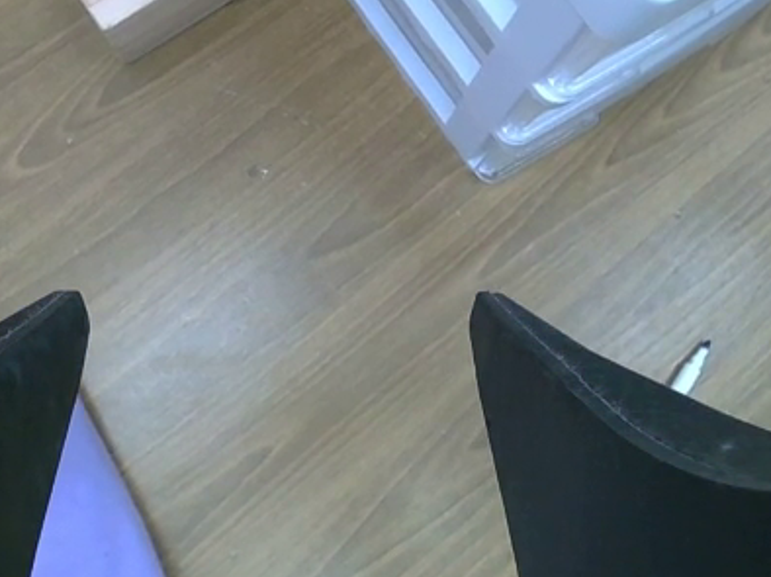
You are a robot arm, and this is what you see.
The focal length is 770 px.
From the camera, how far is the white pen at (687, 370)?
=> 41.1 centimeters.
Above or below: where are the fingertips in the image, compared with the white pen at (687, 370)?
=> Above.
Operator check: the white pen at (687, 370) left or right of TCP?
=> Right.
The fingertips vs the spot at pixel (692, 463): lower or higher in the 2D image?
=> Higher.
